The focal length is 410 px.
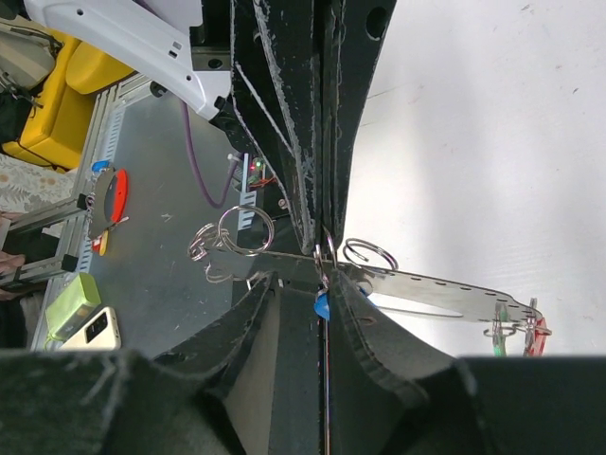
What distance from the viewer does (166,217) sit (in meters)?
0.67

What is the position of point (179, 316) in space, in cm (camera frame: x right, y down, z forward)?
(-17.3, 12.4, 57.1)

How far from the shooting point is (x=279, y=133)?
16.0 centimetres

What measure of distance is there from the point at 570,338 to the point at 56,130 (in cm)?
240.5

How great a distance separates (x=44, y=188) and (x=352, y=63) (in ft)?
8.50

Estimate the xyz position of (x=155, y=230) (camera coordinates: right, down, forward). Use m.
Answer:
(-0.239, 0.005, 0.666)

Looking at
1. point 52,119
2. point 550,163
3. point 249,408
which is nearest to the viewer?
point 249,408

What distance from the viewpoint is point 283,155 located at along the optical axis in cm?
17.4

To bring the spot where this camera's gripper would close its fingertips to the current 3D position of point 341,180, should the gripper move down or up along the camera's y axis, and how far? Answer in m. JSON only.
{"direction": "up", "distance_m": 0.037}

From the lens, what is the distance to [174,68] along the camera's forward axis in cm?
43.5

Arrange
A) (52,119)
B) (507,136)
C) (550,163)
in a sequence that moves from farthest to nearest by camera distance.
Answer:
(52,119) > (507,136) > (550,163)

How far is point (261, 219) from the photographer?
55.5 cm

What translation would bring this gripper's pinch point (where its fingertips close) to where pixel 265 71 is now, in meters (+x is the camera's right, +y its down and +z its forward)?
(-0.015, -0.081, 0.012)

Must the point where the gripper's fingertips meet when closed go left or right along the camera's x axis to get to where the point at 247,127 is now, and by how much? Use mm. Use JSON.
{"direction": "left", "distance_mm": 25}

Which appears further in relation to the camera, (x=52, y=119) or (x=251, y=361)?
(x=52, y=119)

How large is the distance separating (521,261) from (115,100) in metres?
0.87

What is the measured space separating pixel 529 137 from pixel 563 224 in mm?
100

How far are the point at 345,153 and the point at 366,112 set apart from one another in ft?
1.35

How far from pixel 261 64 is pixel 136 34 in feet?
1.05

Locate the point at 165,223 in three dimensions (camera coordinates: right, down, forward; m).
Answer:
(-0.222, -0.007, 0.661)

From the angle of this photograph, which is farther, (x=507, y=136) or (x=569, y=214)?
(x=507, y=136)

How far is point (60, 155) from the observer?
2.22m

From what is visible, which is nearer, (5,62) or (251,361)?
(251,361)

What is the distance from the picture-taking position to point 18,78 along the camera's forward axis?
2.25 meters

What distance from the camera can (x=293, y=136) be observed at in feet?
0.48

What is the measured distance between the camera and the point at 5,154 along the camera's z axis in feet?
7.28

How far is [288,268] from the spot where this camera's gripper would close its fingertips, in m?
0.03
